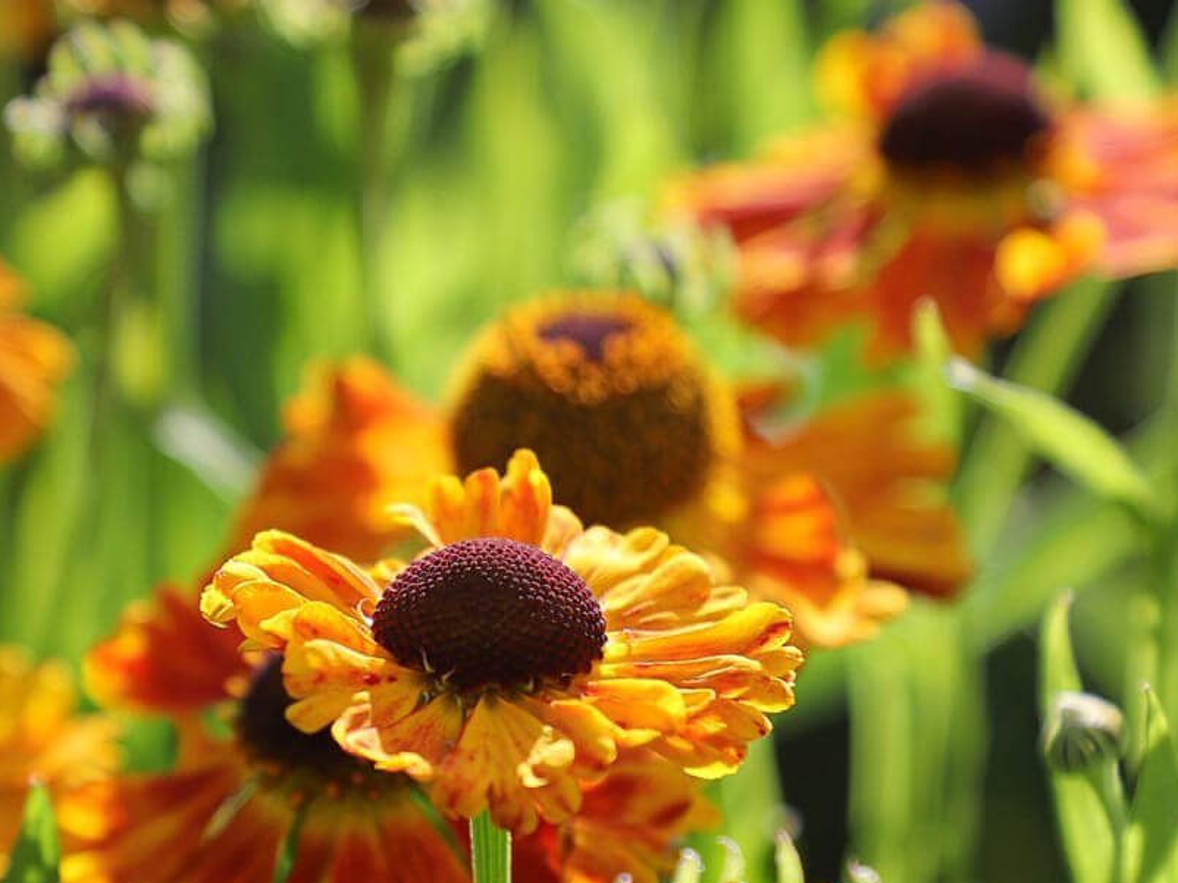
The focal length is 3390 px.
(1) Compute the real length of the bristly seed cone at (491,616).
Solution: 0.018 metres
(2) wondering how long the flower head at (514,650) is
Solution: 0.048 metres
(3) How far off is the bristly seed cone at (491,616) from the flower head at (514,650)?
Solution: 0.004 metres
